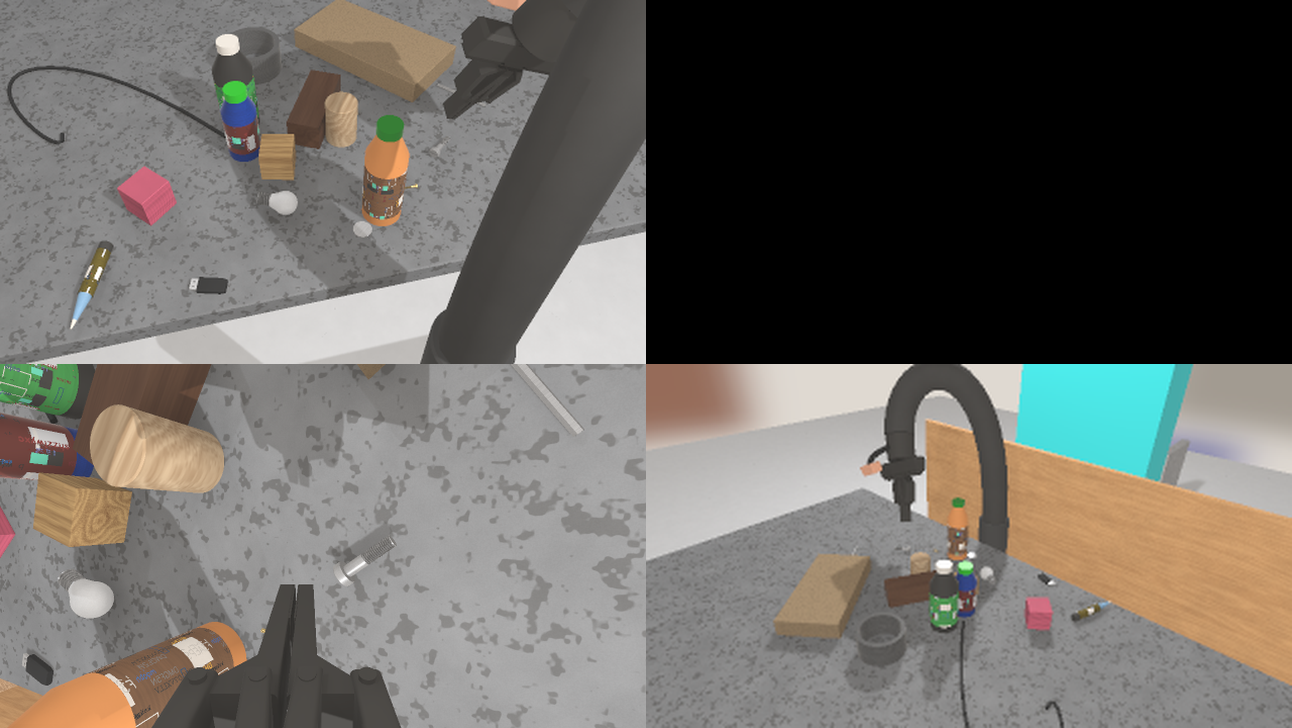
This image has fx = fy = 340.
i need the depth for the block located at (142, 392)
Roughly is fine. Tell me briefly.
Estimated at 22 cm.
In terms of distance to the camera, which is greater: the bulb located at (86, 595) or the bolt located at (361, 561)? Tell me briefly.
The bulb.
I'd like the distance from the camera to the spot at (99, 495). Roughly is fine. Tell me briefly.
Close to 26 cm.
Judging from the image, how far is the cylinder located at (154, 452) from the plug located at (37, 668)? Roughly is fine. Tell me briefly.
Just about 31 cm.
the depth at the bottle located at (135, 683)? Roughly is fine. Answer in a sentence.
The bottle located at (135, 683) sits about 18 cm away.
